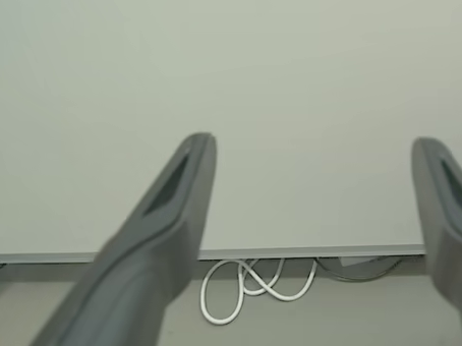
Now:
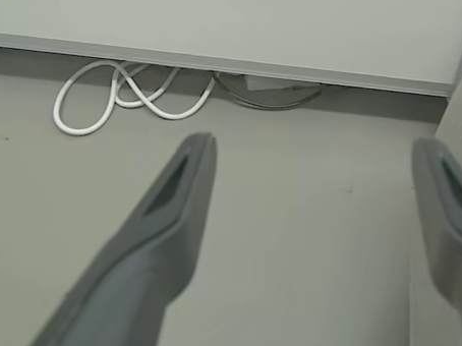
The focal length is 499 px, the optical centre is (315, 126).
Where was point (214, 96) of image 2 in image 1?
[317, 276]
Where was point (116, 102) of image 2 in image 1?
[244, 292]
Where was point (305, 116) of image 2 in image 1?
[392, 283]
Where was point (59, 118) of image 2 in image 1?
[206, 311]
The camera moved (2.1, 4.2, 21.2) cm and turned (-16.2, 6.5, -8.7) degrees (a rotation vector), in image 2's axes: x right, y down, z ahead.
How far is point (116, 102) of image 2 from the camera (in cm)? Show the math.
Match in image 1: (244, 292)
Lens distortion: small
Without the rotation = (244, 292) rotated by (16.2, -6.5, 8.7) degrees = (176, 131)
Shift in x = 176 - 116 = 60 px
Pixels from centre = 176 - 315 = -139 px
Depth = (focal length * move right - pixels from centre * move ahead) / shift = (499 * 2.1 - (-139) * 21.2) / 60 = (1047.9 - (-2946.8)) / 60 = 3994.7 / 60 = 66.6 cm
